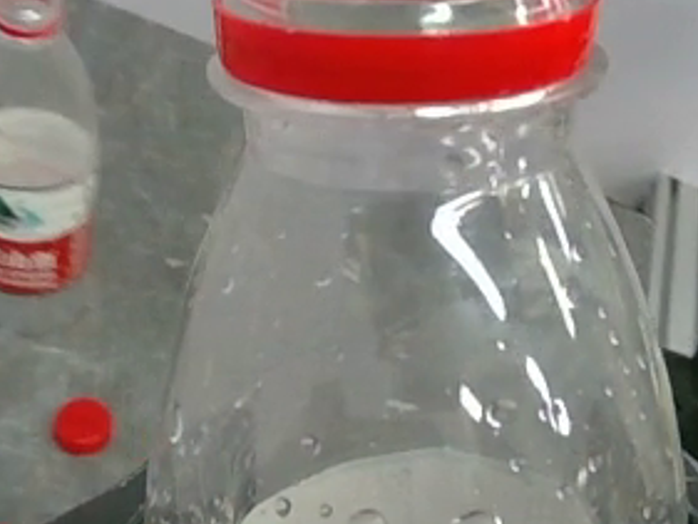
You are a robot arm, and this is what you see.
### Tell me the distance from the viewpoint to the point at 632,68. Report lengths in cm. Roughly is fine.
roughly 78 centimeters

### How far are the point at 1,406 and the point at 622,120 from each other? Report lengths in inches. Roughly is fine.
roughly 21 inches

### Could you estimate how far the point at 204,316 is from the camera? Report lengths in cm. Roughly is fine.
roughly 9 centimeters

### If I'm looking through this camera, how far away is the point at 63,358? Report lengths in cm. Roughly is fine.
roughly 59 centimeters

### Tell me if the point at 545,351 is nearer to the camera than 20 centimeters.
yes

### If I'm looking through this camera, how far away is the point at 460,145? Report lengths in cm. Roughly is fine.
roughly 8 centimeters

